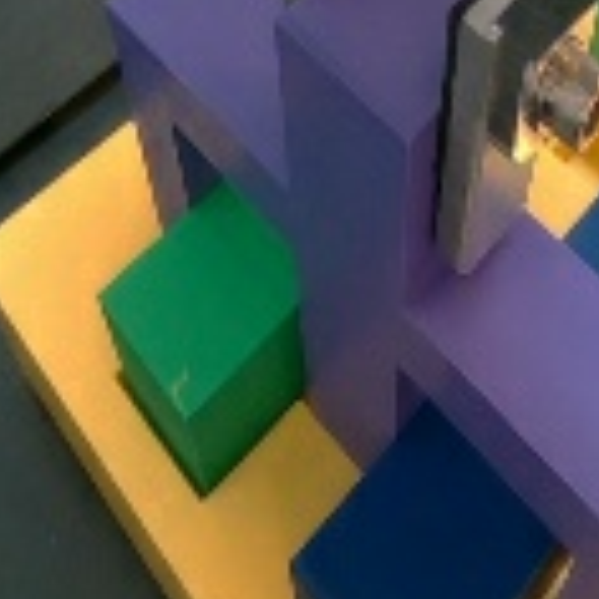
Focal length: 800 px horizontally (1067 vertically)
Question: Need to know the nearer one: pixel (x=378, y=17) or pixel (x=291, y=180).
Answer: Pixel (x=378, y=17)

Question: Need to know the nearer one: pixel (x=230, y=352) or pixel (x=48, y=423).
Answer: Pixel (x=230, y=352)

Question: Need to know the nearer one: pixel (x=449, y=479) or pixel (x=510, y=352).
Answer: Pixel (x=510, y=352)

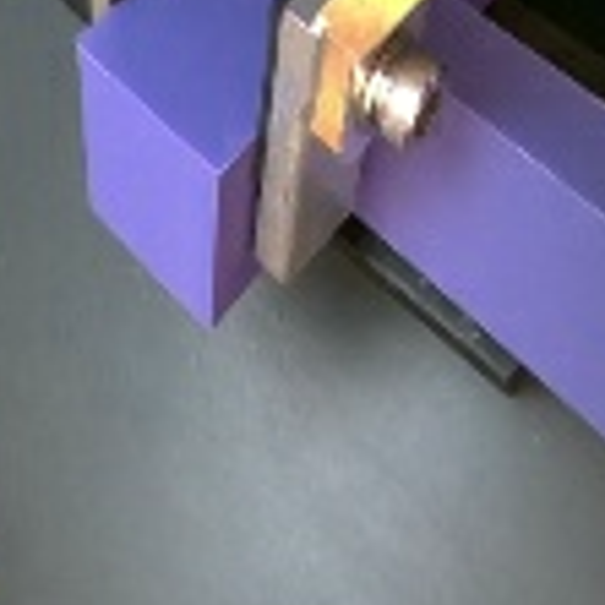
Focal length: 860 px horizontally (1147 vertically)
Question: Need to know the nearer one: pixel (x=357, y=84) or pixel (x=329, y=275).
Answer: Pixel (x=357, y=84)

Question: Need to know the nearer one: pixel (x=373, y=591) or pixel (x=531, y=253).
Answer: Pixel (x=531, y=253)

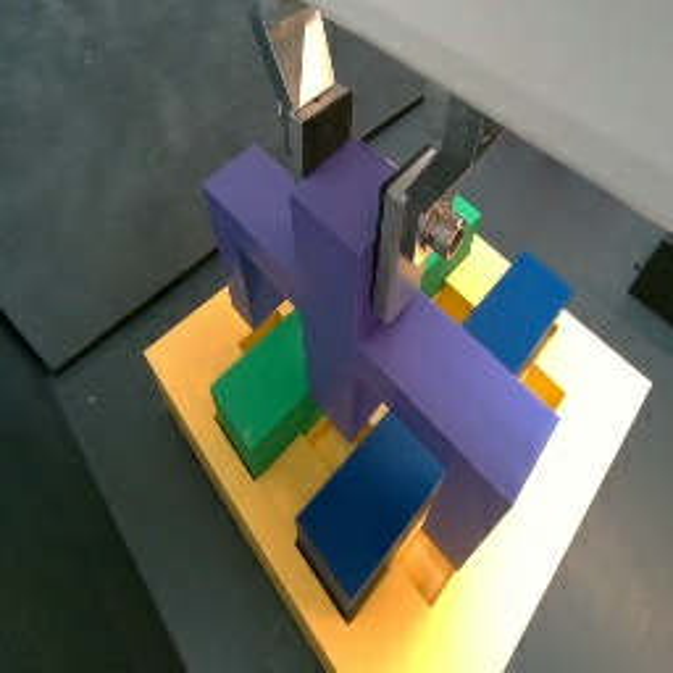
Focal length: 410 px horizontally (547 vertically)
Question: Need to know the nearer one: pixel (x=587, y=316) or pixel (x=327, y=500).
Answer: Pixel (x=327, y=500)

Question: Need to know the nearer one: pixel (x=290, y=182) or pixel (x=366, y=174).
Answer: Pixel (x=366, y=174)

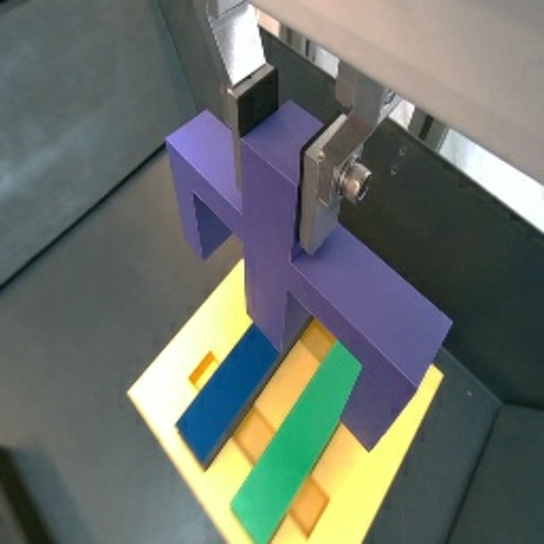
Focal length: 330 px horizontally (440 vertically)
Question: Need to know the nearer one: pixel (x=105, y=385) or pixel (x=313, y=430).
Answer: Pixel (x=313, y=430)

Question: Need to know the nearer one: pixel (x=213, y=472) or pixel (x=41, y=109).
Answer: Pixel (x=213, y=472)

